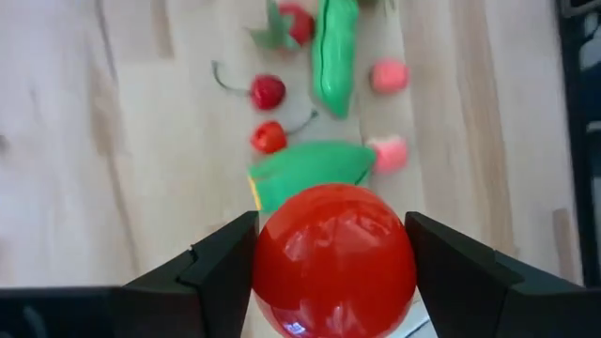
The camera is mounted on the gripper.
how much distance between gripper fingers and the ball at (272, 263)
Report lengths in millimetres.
31 mm
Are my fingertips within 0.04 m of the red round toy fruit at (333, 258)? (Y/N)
Y
